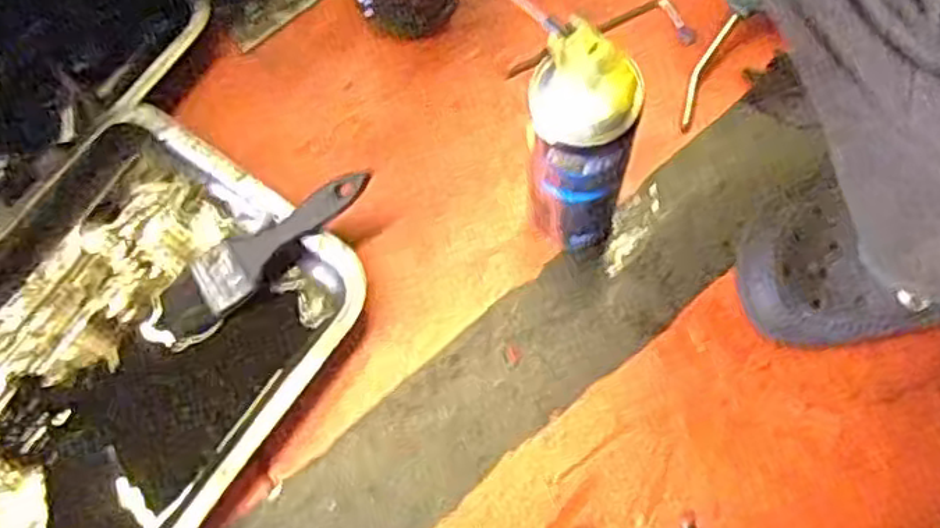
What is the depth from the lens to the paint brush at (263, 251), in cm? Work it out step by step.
Opposite edges: (160, 343), (357, 172)
Actual size across the view ≈ 18.8 cm
Size in pixels = √((357 - 160)² + (343 - 172)²) = 261 px
Focal length ≈ 860 px
Distance from the camera = focal length · actual size / size in pixels = 860 · 18.8 / 261 = 61.9 cm
